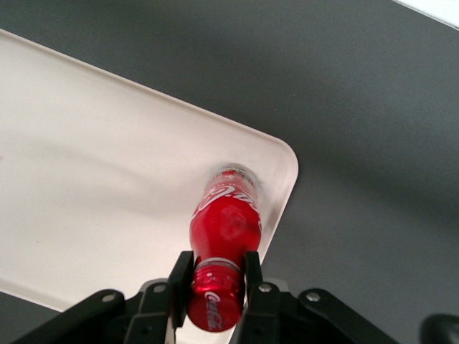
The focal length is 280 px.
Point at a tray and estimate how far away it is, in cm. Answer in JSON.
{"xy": [109, 160], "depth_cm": 30.0}
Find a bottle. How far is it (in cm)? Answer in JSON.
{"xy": [225, 226], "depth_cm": 15.9}
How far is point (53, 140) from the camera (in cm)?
29.5
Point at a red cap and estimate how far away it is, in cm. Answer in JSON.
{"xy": [214, 309], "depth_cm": 12.2}
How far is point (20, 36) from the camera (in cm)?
28.6
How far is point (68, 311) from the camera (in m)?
0.098
